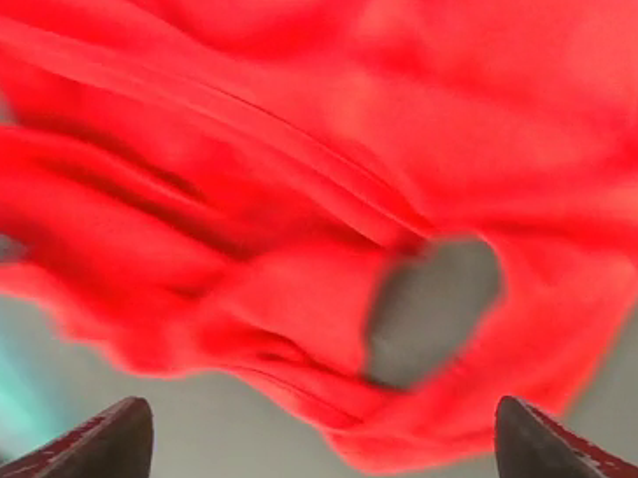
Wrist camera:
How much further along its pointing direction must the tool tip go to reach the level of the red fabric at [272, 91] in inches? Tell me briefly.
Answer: Roughly 5.8 inches ahead of the tips.
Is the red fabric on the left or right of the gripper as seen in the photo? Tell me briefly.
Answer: Should be left.
